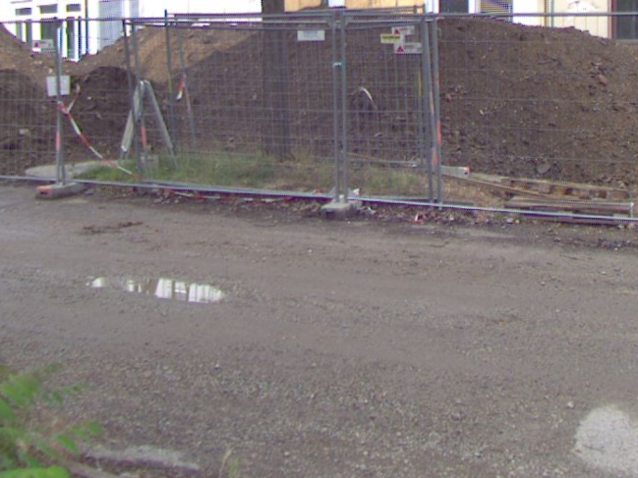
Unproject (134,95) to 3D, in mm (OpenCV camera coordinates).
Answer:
(-2383, -1773, 12397)

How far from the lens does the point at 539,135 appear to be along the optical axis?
44.5 ft

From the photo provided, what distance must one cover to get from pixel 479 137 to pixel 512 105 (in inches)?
35.5

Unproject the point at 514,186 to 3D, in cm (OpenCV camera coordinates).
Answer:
(220, -57, 1113)

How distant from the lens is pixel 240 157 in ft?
37.8

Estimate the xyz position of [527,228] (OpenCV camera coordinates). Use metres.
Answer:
(1.93, -0.11, 9.22)

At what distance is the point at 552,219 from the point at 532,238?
1054 millimetres

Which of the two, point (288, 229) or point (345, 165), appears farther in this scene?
point (345, 165)

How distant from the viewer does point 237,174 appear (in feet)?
36.9

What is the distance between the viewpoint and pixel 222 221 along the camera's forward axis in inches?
368

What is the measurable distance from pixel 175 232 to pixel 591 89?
26.1 ft

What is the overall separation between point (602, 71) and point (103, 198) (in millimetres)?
8146

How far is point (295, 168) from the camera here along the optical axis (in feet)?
36.4

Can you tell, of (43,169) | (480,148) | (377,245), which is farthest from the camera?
(480,148)

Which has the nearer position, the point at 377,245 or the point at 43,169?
the point at 377,245

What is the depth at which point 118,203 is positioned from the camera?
34.1ft

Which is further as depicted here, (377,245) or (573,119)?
(573,119)

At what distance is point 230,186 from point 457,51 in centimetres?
577

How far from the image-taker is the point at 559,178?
37.8 ft

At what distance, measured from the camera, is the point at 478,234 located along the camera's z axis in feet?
29.2

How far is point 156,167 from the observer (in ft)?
38.7

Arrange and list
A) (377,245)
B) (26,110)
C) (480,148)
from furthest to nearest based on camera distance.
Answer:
1. (26,110)
2. (480,148)
3. (377,245)

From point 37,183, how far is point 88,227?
2.39 metres
